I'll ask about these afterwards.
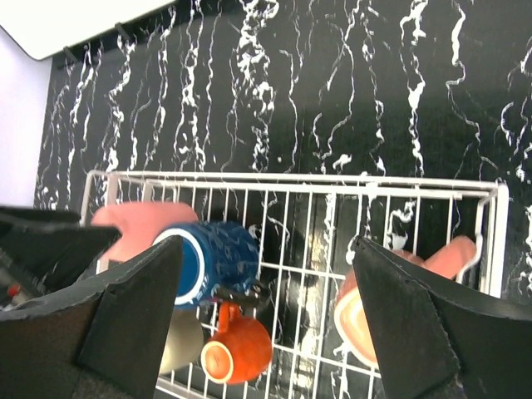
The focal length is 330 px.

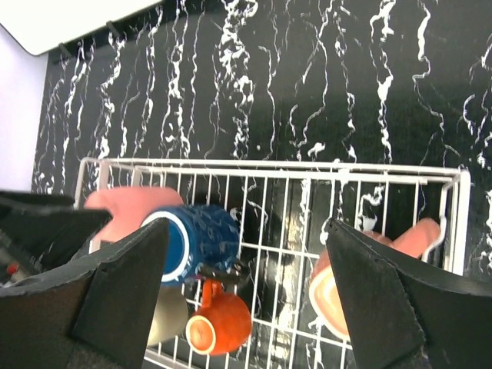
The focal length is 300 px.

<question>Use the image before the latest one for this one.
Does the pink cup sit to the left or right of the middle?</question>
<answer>left</answer>
